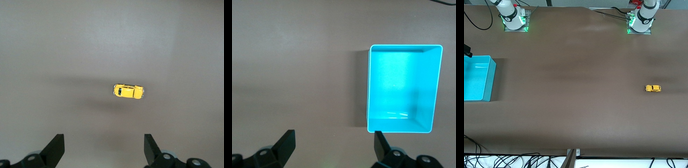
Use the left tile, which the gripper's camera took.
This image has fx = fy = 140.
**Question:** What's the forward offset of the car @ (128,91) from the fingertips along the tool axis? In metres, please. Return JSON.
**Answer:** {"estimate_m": 0.32}

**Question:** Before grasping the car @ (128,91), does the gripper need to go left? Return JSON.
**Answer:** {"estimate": false}

